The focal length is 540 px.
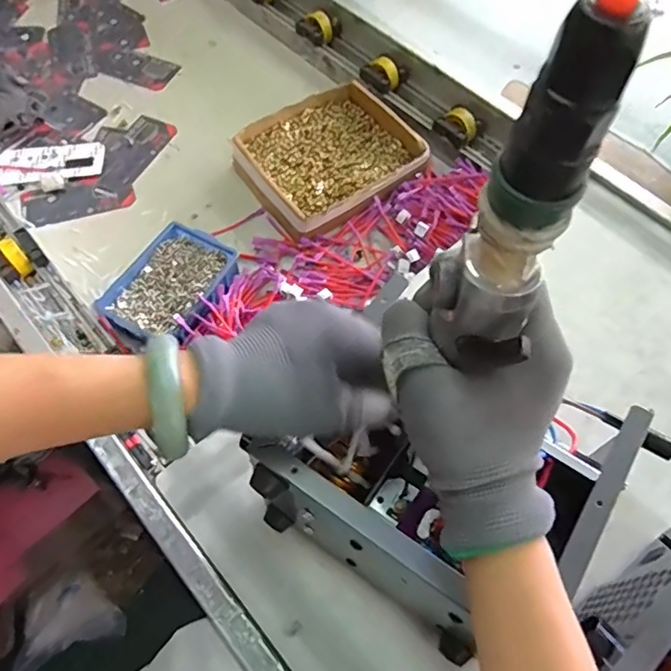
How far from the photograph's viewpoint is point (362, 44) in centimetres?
83.7

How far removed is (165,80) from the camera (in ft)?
2.844

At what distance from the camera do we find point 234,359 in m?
0.300

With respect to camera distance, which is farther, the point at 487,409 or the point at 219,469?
the point at 219,469

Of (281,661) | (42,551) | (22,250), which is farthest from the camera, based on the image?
(42,551)

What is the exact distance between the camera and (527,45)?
756 millimetres

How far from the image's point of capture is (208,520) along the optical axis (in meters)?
0.469

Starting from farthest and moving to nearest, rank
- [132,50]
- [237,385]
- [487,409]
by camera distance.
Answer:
[132,50], [237,385], [487,409]

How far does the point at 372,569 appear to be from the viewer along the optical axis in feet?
1.388

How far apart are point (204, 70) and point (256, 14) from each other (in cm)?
13.5

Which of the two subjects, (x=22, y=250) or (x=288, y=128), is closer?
(x=22, y=250)

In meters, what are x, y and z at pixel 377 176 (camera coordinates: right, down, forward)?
(0.055, -0.207, 0.709)

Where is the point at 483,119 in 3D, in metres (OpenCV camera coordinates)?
(0.201, -0.294, 0.740)

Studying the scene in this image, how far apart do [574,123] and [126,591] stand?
47.47 inches

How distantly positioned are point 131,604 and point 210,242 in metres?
0.821

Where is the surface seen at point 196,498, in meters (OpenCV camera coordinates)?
(-0.122, 0.143, 0.476)

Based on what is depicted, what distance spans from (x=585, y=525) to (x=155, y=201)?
64.3 cm

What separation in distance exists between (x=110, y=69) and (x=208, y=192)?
0.319 m

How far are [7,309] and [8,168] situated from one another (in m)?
0.303

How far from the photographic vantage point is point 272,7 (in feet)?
2.954

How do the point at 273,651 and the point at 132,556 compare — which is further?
the point at 132,556

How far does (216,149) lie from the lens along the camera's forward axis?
0.785m

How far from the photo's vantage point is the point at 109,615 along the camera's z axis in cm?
107.8
